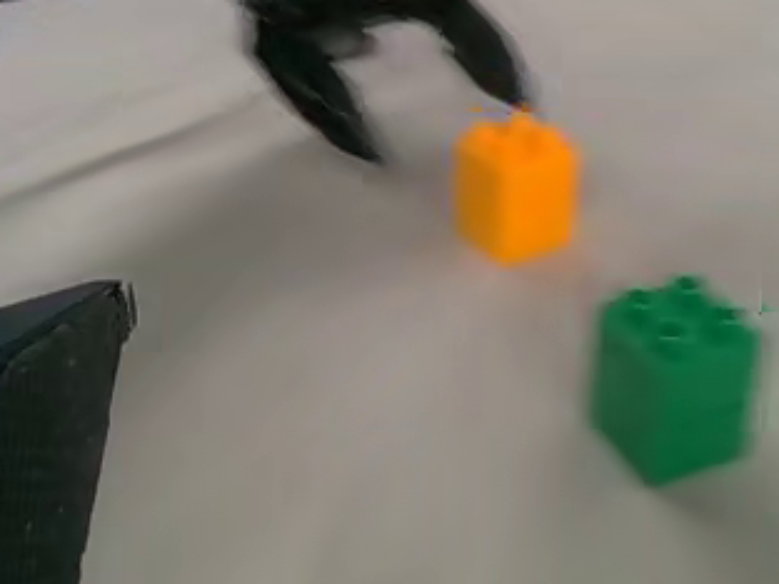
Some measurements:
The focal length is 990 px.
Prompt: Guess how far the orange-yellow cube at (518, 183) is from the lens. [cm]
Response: 32.4 centimeters.

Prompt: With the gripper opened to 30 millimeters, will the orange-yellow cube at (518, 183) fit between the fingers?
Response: No.

